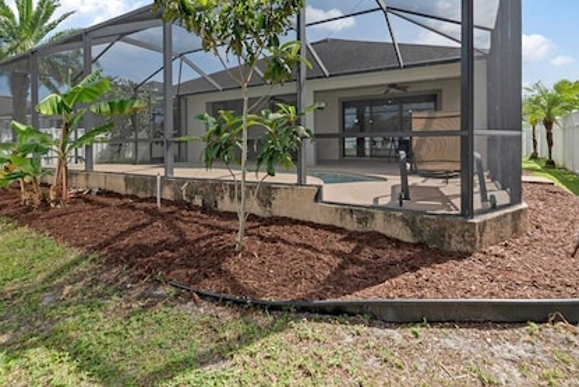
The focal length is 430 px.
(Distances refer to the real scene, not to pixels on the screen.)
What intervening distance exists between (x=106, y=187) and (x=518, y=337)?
8056 millimetres

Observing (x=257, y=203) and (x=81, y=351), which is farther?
(x=257, y=203)

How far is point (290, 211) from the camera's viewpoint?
5719mm

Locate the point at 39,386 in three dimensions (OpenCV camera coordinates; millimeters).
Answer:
(-1672, 1273, 2943)

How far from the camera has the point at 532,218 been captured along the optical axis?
226 inches

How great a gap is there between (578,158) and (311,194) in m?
11.3

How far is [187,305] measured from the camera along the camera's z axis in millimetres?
3797

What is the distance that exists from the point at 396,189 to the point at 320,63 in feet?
22.1

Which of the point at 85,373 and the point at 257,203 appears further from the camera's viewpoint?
the point at 257,203

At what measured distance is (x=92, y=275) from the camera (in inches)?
184

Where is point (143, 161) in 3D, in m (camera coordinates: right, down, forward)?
(-3.68, -0.83, 10.63)

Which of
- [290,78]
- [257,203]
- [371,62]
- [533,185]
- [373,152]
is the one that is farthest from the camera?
[373,152]

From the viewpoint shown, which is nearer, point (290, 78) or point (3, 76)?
point (290, 78)

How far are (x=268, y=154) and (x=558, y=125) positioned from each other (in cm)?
1578

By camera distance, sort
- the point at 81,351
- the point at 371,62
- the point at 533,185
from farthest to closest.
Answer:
the point at 371,62 > the point at 533,185 > the point at 81,351

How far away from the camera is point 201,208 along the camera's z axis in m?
6.74

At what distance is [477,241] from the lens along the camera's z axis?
4.31 metres

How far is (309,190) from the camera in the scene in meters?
5.52

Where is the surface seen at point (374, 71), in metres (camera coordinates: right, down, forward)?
(2.38, -3.44, 11.92)

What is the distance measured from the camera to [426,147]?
18.0 feet

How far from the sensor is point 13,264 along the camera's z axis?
210 inches

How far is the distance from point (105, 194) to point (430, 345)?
7.43 metres

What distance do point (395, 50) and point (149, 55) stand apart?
20.2 feet
